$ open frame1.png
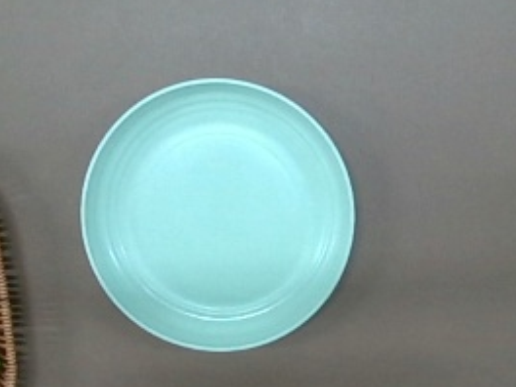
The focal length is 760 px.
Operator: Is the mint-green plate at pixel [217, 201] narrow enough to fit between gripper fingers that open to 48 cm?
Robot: yes
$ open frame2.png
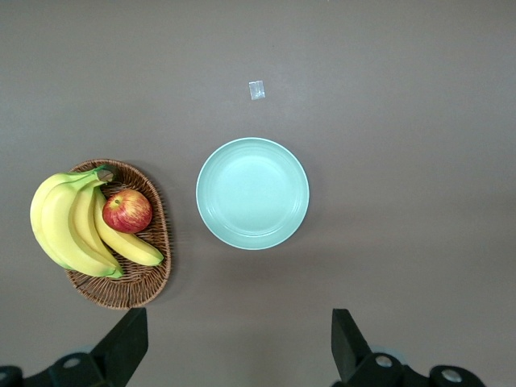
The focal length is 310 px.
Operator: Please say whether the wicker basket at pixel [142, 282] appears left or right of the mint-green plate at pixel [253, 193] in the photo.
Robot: left
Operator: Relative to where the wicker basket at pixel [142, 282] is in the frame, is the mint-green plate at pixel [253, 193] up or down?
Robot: up
